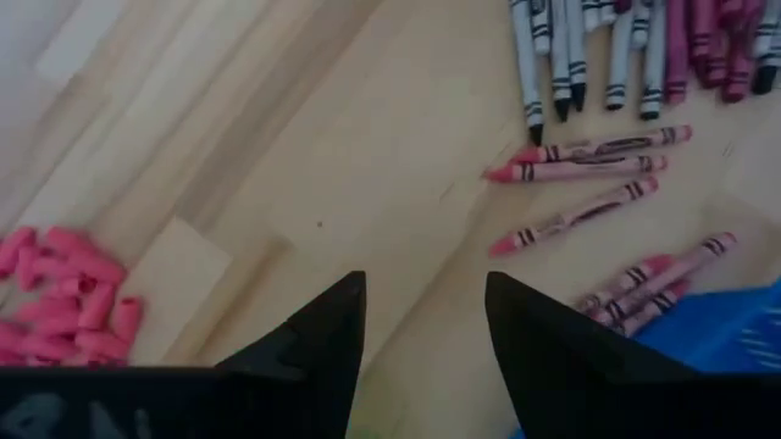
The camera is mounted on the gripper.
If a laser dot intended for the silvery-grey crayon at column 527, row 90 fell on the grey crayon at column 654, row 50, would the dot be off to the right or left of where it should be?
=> right
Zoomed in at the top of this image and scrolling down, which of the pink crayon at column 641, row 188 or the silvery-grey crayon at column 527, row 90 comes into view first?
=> the silvery-grey crayon
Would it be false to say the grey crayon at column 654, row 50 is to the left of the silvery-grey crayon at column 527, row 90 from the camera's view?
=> yes
